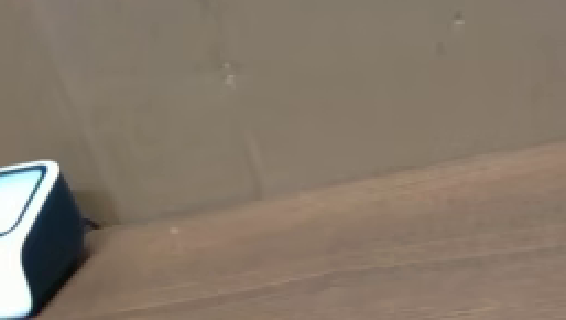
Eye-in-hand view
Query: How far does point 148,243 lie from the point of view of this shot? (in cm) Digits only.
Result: 63.1
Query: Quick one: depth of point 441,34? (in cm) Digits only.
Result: 57.6
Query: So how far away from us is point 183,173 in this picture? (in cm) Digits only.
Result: 66.3
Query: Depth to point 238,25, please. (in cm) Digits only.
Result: 60.0
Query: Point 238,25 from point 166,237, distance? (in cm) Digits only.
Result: 19.2
